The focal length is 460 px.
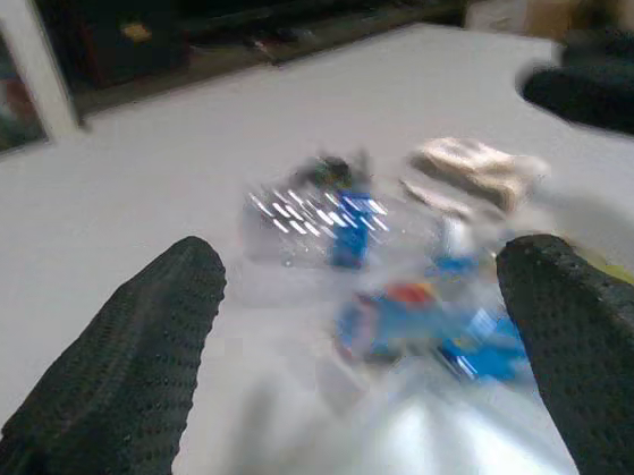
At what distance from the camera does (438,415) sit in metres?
0.210

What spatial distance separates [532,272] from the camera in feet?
0.293

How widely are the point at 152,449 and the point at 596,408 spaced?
6.7cm

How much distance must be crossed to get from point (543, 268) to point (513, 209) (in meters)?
0.293

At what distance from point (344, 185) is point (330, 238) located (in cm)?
8.7

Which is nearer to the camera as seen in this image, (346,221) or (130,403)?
(130,403)

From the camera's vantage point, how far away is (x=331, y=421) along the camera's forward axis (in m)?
0.231

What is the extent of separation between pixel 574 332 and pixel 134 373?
0.069 metres

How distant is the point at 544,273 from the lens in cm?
8.5

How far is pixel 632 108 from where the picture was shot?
0.634ft

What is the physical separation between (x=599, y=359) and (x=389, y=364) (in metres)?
0.171

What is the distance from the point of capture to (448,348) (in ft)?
0.712

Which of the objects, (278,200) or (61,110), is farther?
(61,110)

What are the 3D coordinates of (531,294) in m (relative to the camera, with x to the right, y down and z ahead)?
(0.042, 0.011, 0.090)

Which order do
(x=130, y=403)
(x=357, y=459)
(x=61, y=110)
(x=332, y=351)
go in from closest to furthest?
(x=130, y=403)
(x=357, y=459)
(x=332, y=351)
(x=61, y=110)

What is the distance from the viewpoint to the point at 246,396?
0.816 ft

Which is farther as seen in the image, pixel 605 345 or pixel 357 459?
pixel 357 459

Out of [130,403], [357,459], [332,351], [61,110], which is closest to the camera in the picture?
[130,403]

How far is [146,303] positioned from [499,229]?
0.314 meters

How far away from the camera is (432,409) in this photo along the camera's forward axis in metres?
0.212

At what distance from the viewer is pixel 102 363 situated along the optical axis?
0.203ft

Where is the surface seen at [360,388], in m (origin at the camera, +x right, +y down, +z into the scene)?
(0.023, 0.080, 0.243)

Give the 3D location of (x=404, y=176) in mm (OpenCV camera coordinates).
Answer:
(80, -56, 420)
